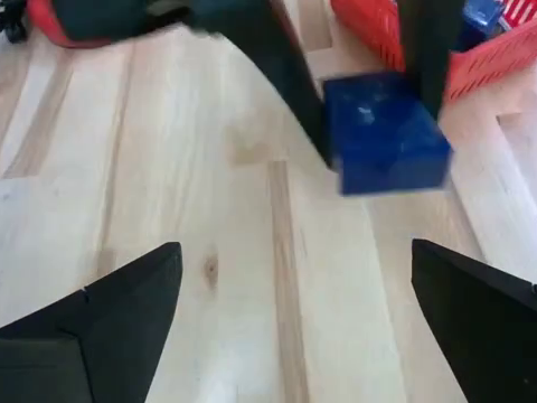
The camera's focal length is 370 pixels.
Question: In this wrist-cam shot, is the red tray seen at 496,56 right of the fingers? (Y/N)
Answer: Y

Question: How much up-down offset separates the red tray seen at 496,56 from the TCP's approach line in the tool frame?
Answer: 5.9 centimetres up

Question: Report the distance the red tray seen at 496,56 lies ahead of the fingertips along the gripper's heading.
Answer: 11.8 centimetres

